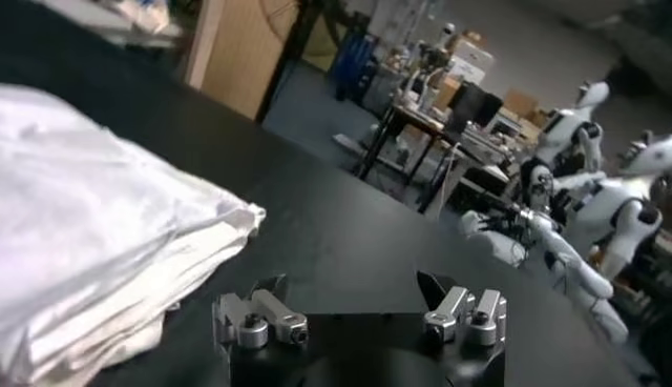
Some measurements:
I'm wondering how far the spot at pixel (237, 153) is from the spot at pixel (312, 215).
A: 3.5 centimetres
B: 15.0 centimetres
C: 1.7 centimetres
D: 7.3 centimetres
B

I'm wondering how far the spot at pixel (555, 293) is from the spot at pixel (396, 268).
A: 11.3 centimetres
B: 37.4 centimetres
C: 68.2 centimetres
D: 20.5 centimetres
B

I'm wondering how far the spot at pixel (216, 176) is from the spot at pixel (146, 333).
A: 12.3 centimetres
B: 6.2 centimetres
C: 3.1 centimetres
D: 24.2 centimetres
D

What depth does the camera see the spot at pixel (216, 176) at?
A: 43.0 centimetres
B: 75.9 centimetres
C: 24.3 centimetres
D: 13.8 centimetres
A

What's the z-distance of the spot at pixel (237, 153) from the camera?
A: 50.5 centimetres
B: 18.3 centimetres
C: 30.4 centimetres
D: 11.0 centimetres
A

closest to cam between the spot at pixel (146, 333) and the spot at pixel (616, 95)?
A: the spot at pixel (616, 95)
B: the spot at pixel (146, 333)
B

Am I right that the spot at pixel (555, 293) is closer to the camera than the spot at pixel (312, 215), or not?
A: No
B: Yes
A

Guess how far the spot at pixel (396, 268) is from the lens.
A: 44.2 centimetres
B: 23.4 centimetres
A

